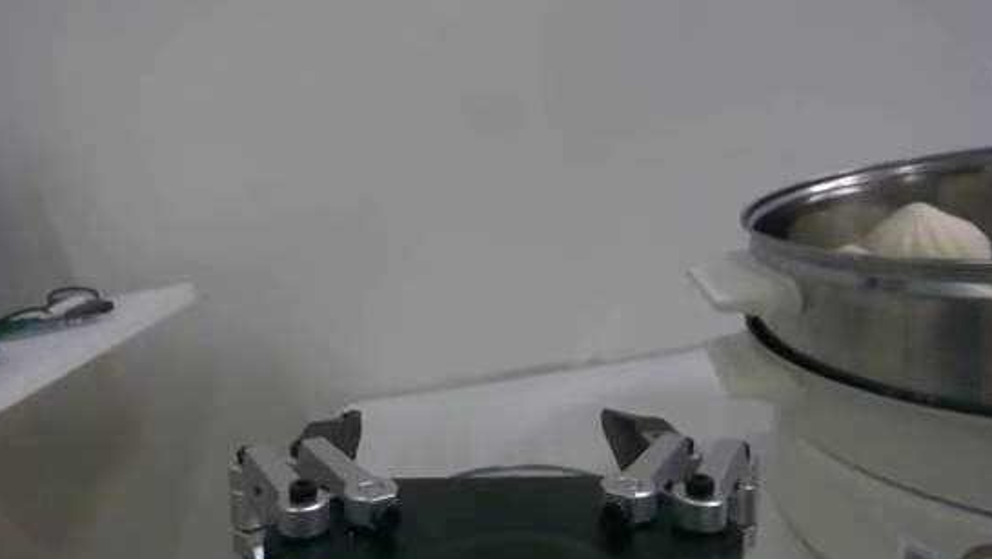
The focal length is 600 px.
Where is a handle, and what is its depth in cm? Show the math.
Position in the image: (743, 288)
Endpoints: (694, 284), (794, 284)
Apparent size = 794 - 694 = 100 px
Physical size: about 5.9 cm
Depth = focal length * physical size / apparent size = 600 * 5.9 / 100 = 35.4 cm
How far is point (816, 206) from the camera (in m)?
0.46
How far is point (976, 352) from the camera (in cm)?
26.0
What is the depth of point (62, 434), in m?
0.84
